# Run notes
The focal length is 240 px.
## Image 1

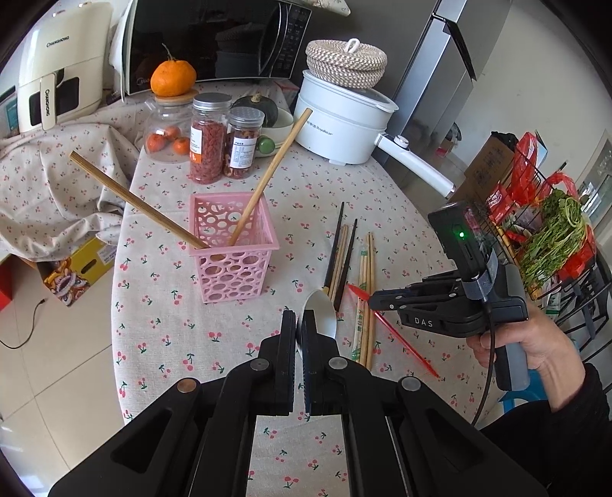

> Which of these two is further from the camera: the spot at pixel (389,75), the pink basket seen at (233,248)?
The spot at pixel (389,75)
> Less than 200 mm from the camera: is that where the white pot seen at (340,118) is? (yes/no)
No
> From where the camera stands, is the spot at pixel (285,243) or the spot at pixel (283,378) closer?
The spot at pixel (283,378)
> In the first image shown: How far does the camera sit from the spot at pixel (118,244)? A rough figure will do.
255 mm
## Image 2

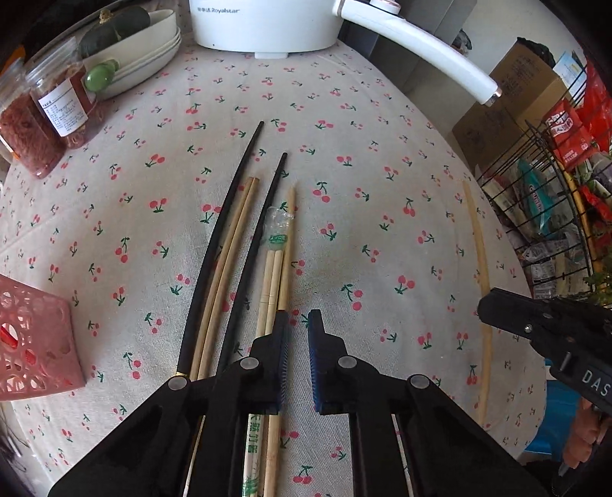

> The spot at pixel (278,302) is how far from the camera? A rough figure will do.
138 mm
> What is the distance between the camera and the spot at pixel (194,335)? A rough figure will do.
122 mm
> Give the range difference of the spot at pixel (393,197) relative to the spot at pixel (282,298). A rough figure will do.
41 mm
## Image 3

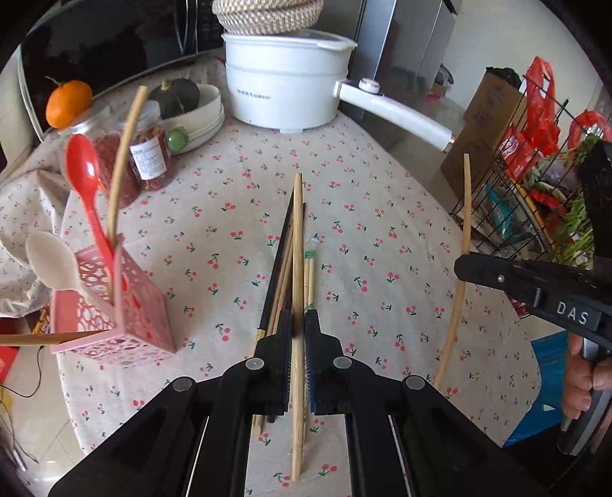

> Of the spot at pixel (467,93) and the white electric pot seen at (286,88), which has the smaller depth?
The white electric pot seen at (286,88)
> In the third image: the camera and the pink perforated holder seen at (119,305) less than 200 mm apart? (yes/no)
Yes
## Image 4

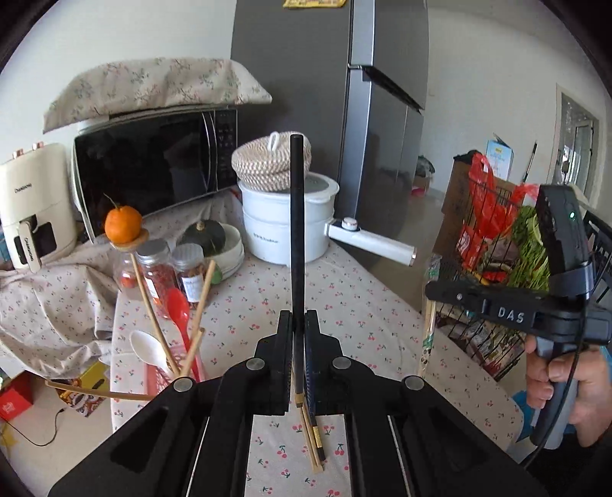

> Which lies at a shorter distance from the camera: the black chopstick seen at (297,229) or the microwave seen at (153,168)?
The black chopstick
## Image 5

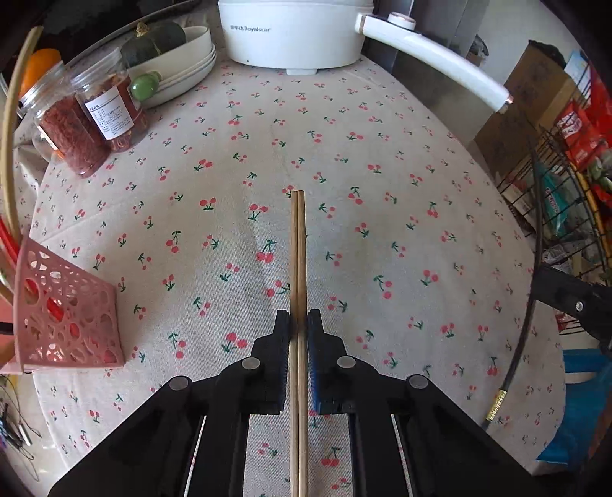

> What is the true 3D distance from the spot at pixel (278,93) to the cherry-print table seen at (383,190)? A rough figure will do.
178 mm
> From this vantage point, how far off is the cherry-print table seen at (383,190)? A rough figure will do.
191 mm
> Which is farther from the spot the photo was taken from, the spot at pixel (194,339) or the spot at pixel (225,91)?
The spot at pixel (225,91)
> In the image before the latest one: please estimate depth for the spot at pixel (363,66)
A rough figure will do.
454 mm
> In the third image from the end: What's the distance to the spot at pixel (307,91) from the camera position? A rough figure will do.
304 mm
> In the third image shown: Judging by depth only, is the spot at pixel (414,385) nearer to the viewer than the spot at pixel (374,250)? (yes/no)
Yes
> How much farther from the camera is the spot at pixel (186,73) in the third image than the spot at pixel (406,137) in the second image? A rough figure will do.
182 mm
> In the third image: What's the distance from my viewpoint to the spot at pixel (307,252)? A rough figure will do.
260 mm
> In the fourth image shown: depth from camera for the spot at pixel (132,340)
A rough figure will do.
203 mm
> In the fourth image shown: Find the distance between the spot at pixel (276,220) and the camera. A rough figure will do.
484 mm
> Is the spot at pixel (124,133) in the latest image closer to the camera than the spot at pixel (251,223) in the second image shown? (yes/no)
No
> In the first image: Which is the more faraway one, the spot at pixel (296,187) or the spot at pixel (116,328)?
The spot at pixel (296,187)
